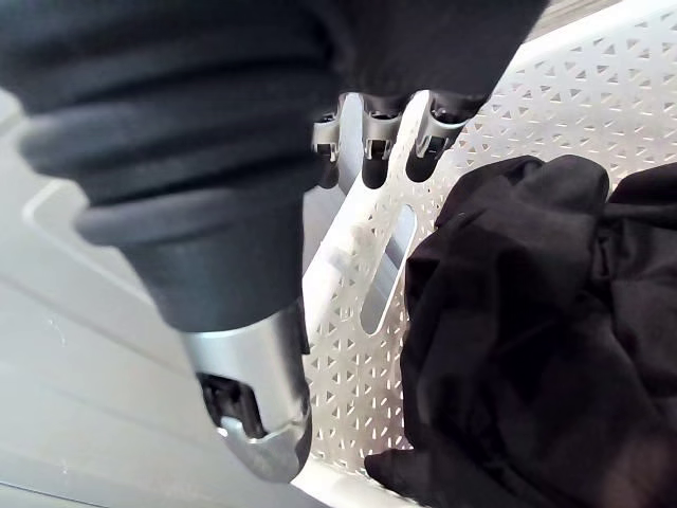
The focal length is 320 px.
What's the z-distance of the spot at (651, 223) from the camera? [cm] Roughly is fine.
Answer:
~17 cm
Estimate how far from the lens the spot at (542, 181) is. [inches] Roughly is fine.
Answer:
~8 in
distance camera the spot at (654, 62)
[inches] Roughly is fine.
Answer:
~7 in
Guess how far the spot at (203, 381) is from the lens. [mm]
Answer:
~70 mm
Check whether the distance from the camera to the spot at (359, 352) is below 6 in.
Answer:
Nope
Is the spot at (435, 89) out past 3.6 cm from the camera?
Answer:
Yep
